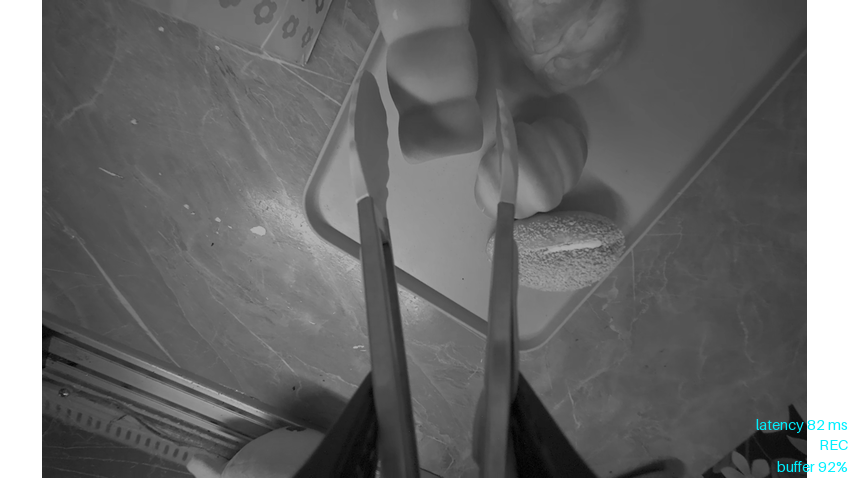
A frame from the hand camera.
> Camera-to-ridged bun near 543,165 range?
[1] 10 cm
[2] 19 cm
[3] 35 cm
[2]
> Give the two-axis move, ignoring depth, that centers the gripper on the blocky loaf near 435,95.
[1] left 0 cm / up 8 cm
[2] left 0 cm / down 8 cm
[1]
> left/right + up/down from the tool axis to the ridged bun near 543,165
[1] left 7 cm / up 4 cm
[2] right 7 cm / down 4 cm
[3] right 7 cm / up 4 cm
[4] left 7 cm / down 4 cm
[3]
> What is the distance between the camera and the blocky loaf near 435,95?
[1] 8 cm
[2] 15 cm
[2]
